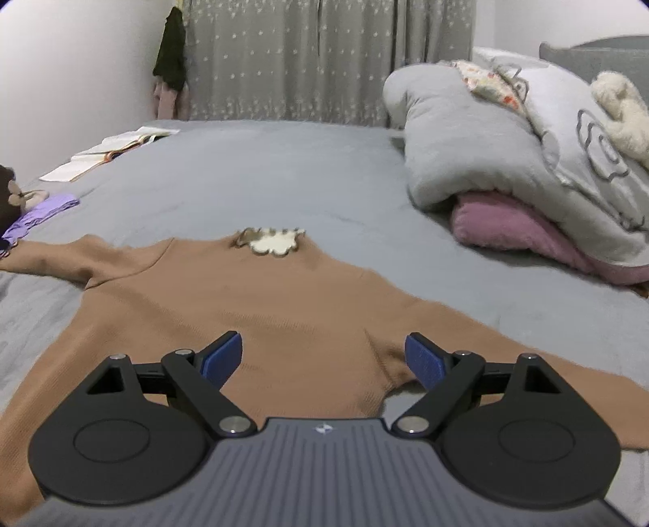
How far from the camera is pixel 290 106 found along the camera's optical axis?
7.052 ft

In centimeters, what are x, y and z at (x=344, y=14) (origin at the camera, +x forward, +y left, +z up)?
(167.0, -13.0, 185.7)

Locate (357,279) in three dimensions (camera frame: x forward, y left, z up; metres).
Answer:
(0.334, -0.034, -0.016)

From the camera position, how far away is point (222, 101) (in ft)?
7.152

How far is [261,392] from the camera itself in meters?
0.215

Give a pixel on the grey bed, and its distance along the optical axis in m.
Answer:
(264,174), 0.653 m

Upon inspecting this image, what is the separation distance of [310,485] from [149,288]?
33.0 cm

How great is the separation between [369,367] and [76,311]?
12.55 inches

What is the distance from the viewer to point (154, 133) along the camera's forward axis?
1115 mm

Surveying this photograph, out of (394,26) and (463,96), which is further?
(394,26)

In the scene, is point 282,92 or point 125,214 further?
point 282,92

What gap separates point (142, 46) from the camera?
1619 millimetres

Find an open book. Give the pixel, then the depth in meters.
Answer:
[110,152], 0.902 meters

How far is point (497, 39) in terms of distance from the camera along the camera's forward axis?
153.7 centimetres

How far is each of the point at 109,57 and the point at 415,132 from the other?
91.04 inches

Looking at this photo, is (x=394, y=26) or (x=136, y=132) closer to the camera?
(x=136, y=132)

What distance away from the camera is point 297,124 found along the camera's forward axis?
4.077 ft

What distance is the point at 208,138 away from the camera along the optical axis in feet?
3.326

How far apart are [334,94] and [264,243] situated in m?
2.104

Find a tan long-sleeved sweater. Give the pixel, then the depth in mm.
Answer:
(252, 300), 304 mm
